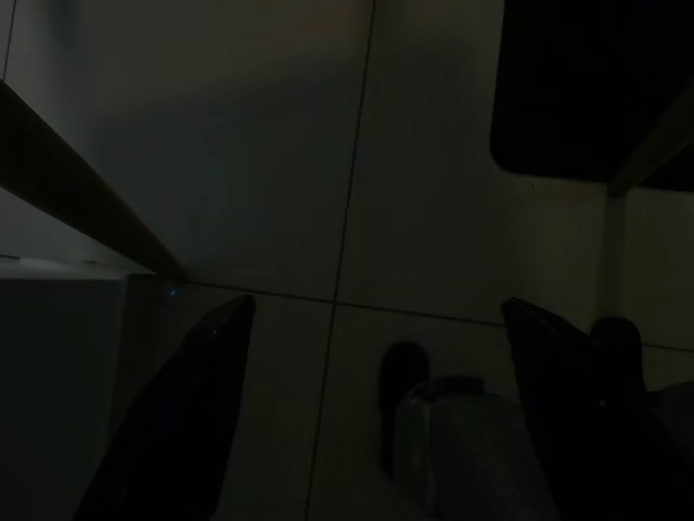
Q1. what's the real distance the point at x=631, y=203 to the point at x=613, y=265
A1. 0.092 m

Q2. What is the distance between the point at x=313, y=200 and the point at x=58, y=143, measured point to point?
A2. 0.389 m

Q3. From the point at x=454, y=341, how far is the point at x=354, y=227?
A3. 0.216 m

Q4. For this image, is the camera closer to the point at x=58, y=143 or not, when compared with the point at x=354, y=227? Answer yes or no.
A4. yes

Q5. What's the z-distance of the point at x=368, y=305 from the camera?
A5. 0.619 m

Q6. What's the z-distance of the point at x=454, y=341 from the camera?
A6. 0.612 m

